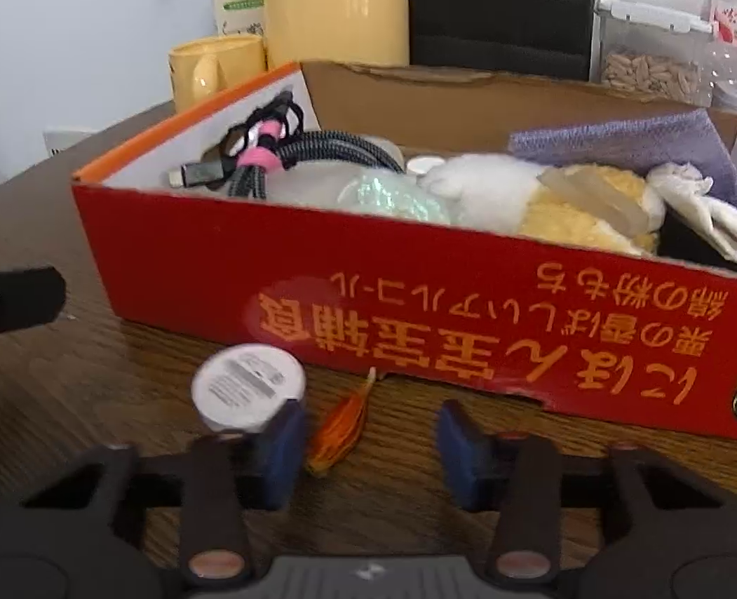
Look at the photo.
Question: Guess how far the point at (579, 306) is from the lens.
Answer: About 14.4 centimeters.

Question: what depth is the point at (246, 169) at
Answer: About 23.0 centimeters.

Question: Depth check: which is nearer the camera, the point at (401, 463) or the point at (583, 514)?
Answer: The point at (583, 514).

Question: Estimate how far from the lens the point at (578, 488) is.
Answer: About 8.5 centimeters.

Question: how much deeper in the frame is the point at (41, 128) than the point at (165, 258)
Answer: About 93.0 centimeters.

